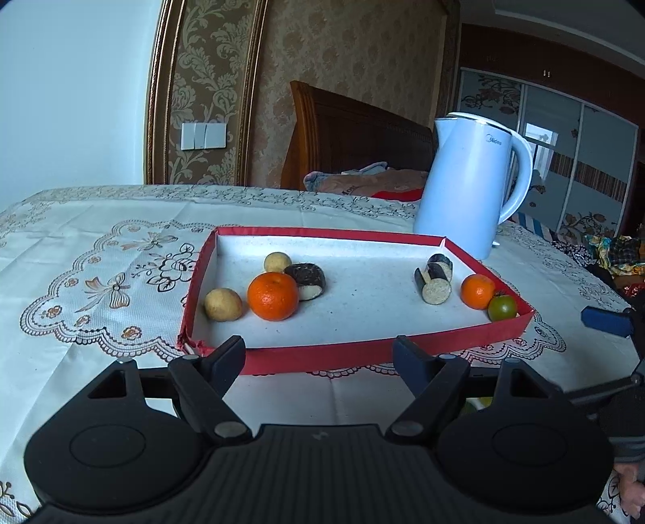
> The point at 474,140 vs the point at 467,55: is the first one nearer the camera? Write 1 for yes and 0 for no.
1
> Check which of the point at 89,379 and the point at 159,351 is farther from the camera.
Of the point at 89,379 and the point at 159,351, the more remote from the camera is the point at 159,351.
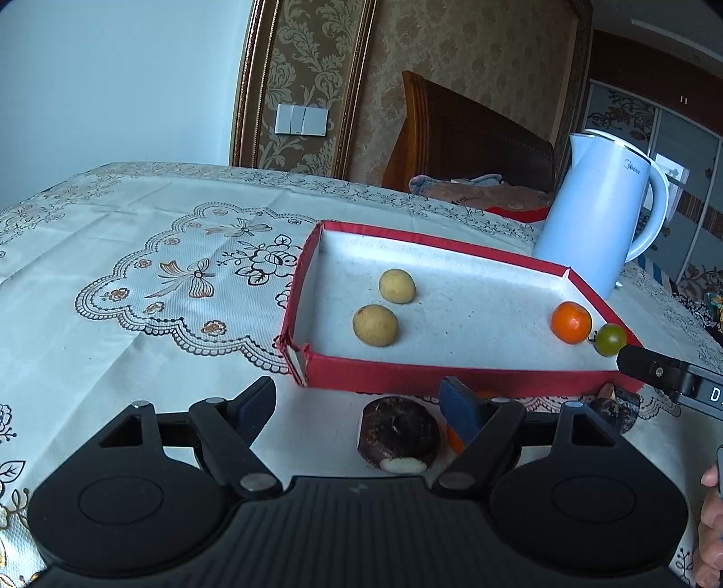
> The point at 509,189 vs the point at 603,116: is the first one nearer the camera? Write 1 for yes and 0 for no.
1
> Check which of the point at 381,68 and the point at 544,154 is farther from the camera.
Of the point at 381,68 and the point at 544,154, the more remote from the camera is the point at 544,154.
